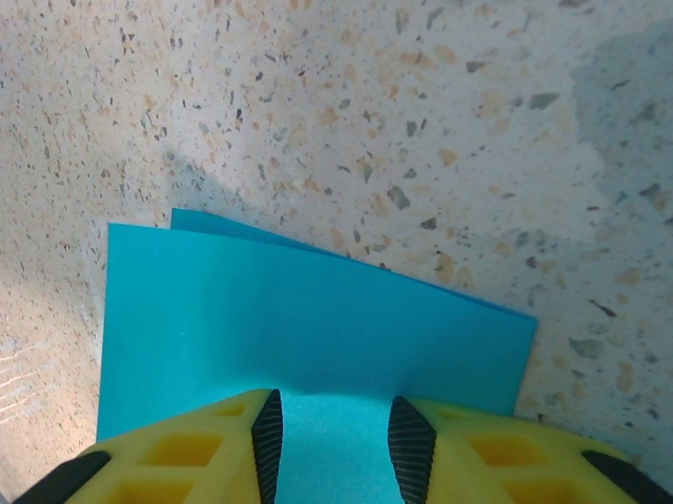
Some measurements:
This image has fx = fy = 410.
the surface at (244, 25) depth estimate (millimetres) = 88
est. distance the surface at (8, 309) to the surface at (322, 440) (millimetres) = 244
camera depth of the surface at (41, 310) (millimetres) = 213
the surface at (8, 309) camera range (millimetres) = 247
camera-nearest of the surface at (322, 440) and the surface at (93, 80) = surface at (322, 440)
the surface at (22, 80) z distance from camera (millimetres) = 156
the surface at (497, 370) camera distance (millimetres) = 74
